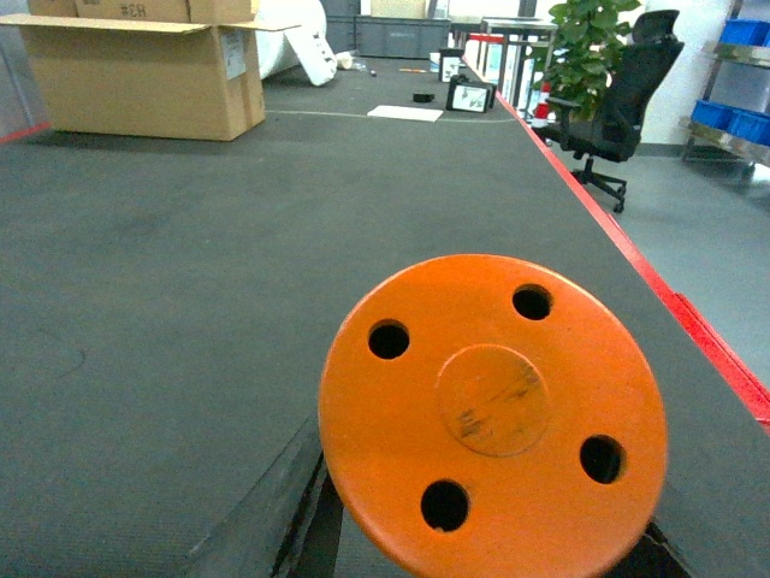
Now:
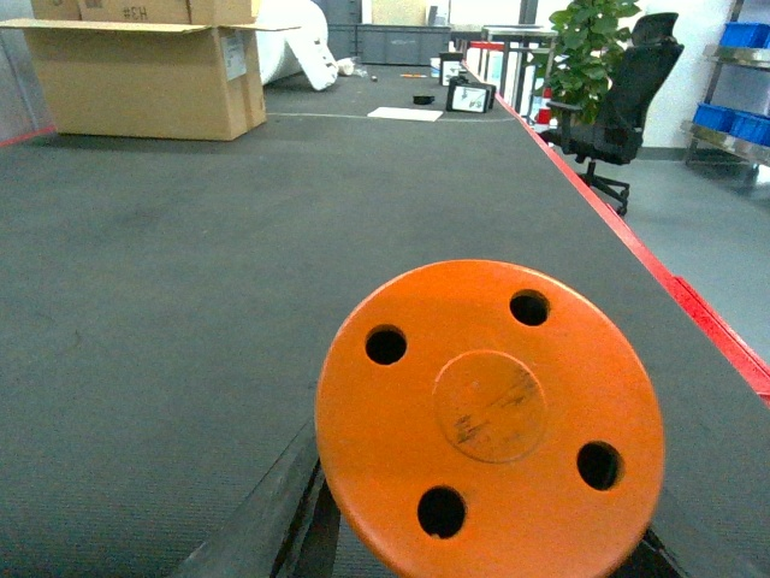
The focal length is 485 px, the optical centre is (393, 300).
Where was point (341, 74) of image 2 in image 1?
[339, 68]
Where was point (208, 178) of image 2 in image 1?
[208, 182]
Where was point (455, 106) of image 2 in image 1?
[455, 105]
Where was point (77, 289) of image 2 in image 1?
[80, 303]
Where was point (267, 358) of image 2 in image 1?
[273, 378]
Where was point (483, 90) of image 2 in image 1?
[483, 90]
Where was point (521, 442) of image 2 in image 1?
moved
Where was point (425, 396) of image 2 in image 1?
moved
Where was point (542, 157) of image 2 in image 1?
[541, 161]
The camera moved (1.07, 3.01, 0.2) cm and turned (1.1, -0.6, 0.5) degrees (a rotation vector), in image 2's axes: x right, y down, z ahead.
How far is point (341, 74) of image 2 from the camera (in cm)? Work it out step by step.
Same point in image 1: (339, 68)
Lens distortion: small
With the camera's turn undone = (339, 68) rotated by (-1.1, 0.6, -0.5) degrees = (343, 80)
Disparity in y = 80 − 74 = 6 px, too small to triangulate
Depth ≈ 236.0 cm
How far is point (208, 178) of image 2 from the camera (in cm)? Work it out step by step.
Same point in image 1: (208, 182)
Lens distortion: small
With the camera's turn undone = (208, 182) rotated by (-1.1, 0.6, -0.5) degrees = (214, 194)
Disparity in y = 194 − 178 = 16 px
Pixels from centre = 194 − 300 = -106 px
Depth = (focal length × move down − pixels from centre × move ahead) / disparity = (485 × 3.01 − (-106) × 0.2) / 16 = (1459.85 − (-21.2)) / 16 = 1481.05 / 16 = 92.6 cm
